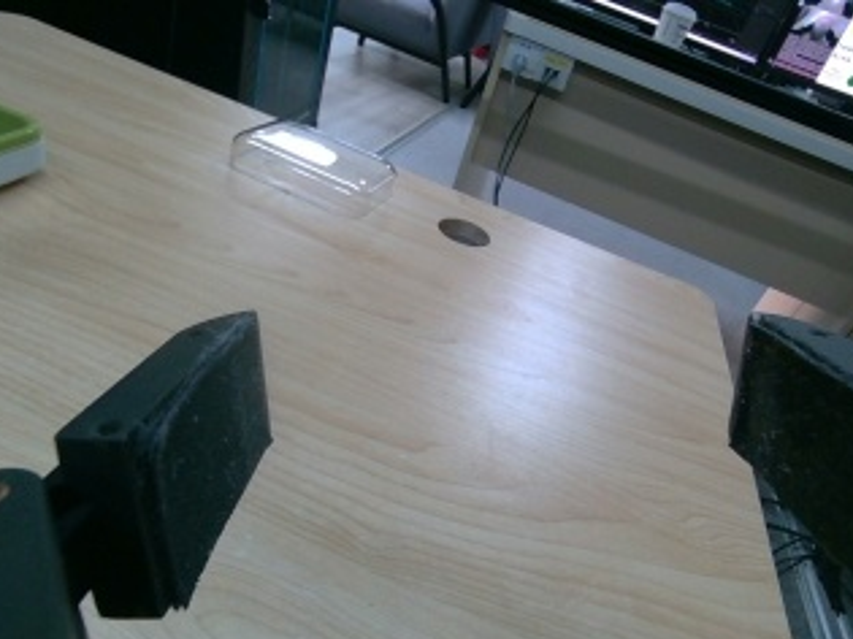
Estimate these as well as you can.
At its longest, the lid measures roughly thirteen centimetres.
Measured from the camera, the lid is fifty centimetres away.
